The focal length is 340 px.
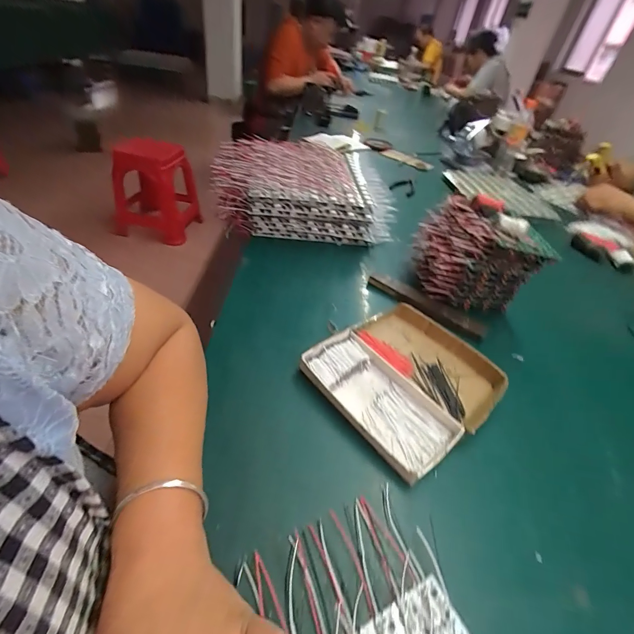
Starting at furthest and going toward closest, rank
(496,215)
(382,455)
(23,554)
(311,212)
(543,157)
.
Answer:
(543,157) → (311,212) → (496,215) → (382,455) → (23,554)

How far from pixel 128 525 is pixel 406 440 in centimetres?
27.3

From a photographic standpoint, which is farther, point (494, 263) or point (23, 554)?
point (494, 263)

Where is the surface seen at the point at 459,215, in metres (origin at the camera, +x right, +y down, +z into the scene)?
(0.221, -0.156, 0.523)

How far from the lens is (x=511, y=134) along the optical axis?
109.6 centimetres

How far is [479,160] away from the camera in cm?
115.0

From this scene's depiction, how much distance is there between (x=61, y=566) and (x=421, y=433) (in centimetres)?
32.6

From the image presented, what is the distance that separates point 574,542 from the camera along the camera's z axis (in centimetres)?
32.5

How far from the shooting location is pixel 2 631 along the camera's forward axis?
14.4cm

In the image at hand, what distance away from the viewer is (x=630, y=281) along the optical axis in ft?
2.379

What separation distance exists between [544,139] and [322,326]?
128.5cm

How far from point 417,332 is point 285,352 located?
197mm

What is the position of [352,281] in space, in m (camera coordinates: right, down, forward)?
(0.061, -0.062, 0.591)

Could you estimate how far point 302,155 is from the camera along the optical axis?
2.505 feet

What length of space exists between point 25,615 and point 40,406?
0.300ft

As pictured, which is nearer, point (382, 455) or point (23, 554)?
point (23, 554)

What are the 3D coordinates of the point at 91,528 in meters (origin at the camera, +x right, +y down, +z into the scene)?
(-0.136, 0.127, 0.204)

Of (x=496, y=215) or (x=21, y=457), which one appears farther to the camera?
(x=496, y=215)

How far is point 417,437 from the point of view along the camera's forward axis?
0.380 metres

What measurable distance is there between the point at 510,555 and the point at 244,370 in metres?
0.341

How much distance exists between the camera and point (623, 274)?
74.3 centimetres

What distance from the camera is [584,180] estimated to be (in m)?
1.063

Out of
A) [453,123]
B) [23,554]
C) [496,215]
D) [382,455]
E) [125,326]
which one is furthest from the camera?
[453,123]
